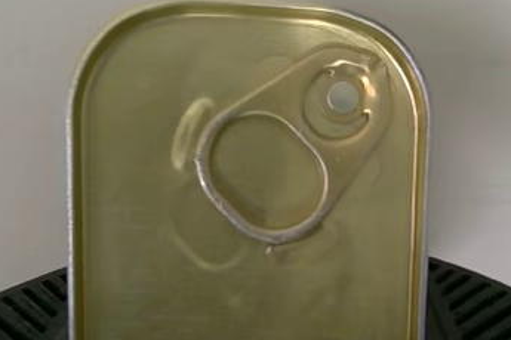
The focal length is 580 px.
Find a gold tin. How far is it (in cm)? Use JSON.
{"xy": [248, 138], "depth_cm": 9.2}
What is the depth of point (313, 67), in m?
0.093
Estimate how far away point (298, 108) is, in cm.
9.3
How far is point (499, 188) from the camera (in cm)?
14.0
